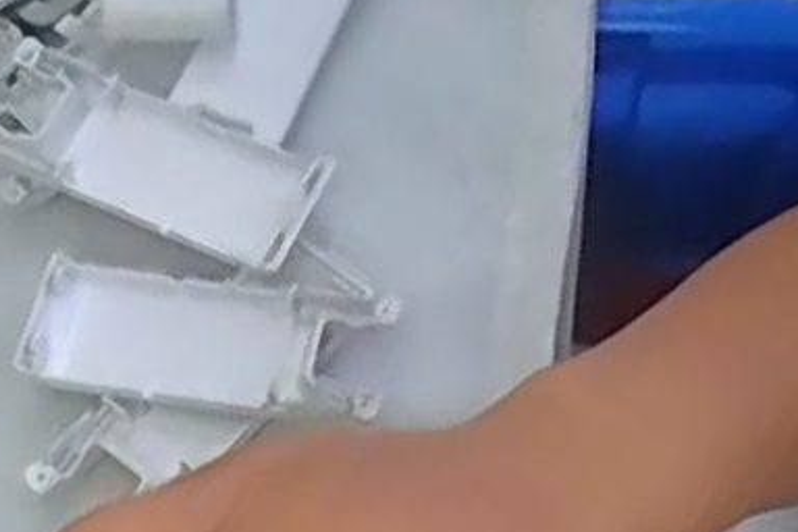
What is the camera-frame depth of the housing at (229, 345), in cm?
39.8
